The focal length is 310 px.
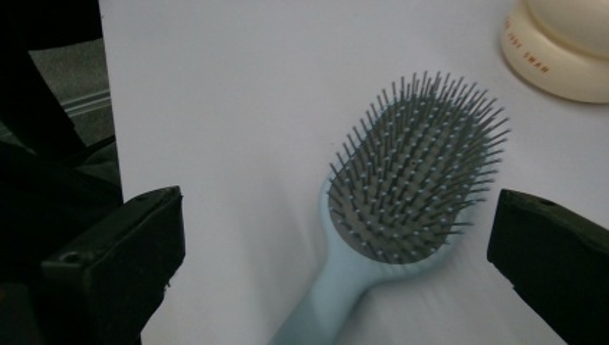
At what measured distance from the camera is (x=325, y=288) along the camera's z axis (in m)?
0.140

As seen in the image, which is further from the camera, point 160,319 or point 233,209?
point 233,209

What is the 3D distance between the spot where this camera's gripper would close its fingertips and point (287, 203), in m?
0.071

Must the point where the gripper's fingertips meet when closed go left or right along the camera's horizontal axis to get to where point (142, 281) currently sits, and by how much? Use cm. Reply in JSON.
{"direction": "left", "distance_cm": 4.4}

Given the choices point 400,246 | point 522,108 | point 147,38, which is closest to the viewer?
point 400,246

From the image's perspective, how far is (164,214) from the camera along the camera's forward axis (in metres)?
0.077

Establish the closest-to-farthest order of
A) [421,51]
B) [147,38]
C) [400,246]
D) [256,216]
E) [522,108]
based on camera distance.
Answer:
[400,246] → [256,216] → [522,108] → [421,51] → [147,38]

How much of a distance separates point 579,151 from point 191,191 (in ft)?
0.770

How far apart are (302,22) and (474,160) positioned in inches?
7.00

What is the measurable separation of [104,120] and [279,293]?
3.909 ft

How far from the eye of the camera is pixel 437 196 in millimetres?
150

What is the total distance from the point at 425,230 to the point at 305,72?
14.4 centimetres

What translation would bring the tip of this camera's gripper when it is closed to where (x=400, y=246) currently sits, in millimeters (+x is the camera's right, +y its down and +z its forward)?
(35, 27, 30)

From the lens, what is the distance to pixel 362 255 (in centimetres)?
14.3

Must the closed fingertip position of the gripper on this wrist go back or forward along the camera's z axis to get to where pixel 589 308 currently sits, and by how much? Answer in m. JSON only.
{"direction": "back", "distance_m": 0.052}

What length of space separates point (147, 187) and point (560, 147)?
253 millimetres

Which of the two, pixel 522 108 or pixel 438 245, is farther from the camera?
pixel 522 108

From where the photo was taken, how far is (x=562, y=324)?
0.067 meters

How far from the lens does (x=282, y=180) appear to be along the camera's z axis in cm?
18.7

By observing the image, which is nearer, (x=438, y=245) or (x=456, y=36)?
(x=438, y=245)

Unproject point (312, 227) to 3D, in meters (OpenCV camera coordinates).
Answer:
(0.005, 0.031, 0.172)

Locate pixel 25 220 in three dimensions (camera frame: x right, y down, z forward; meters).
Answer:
(-0.183, 0.032, 0.203)

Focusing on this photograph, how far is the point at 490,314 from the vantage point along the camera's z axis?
5.78 inches

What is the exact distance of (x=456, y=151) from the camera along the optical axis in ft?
0.530

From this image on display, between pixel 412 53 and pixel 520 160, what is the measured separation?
0.350 feet

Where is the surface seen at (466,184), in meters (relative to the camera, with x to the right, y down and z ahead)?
(0.081, 0.006, 0.156)

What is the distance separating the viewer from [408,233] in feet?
0.471
